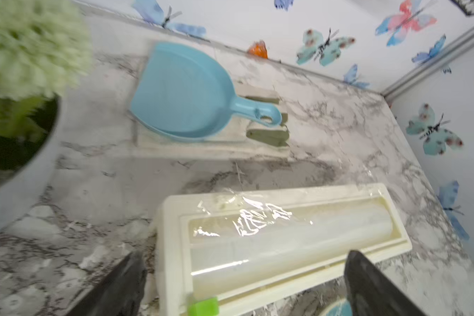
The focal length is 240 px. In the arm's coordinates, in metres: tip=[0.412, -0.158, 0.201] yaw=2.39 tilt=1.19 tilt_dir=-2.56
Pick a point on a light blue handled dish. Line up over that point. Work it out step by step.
Light blue handled dish: pixel (185, 103)
Spot straight below the gripper: (164, 287)
Gap right in the image ≈ 0.004 m
Gap up in the image ≈ 0.213 m
Image right, in the arm's axes = (cos(yaw), sin(yaw)) = (cos(2.39), sin(2.39)) = (-0.731, 0.683)
Image up, in the arm's axes = (-sin(yaw), cos(yaw)) = (-0.683, -0.731)
Move = gap right × image right + gap up × image up = 0.004 × (-0.731, 0.683) + 0.213 × (-0.683, -0.731) = (-0.148, -0.153) m
Goal = tip + move = (0.412, -0.158) + (-0.148, -0.153) = (0.264, -0.311) m
Distance to move = √((-0.148)² + (-0.153)²) = 0.213 m
Lined up before the move (within 0.02 m)? 0.213 ≥ 0.02, so no
